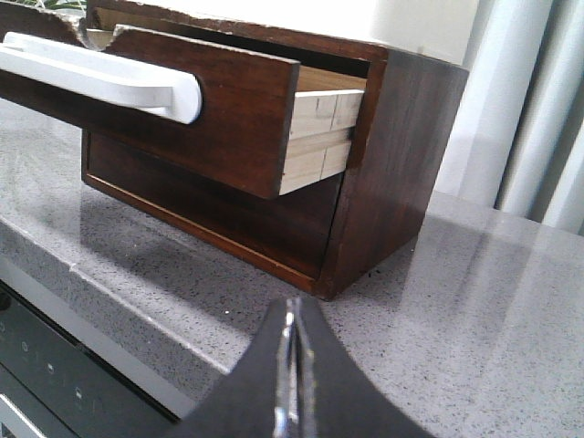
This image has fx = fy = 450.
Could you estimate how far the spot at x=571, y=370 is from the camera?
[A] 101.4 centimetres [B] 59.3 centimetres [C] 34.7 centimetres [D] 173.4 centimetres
[C]
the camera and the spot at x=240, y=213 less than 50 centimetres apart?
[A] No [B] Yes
[B]
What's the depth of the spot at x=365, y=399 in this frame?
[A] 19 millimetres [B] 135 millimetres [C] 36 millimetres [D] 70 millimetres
[D]
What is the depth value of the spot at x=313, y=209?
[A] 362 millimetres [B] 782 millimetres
[A]
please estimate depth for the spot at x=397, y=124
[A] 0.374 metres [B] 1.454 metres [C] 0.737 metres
[A]
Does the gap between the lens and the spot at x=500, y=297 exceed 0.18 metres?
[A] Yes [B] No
[A]
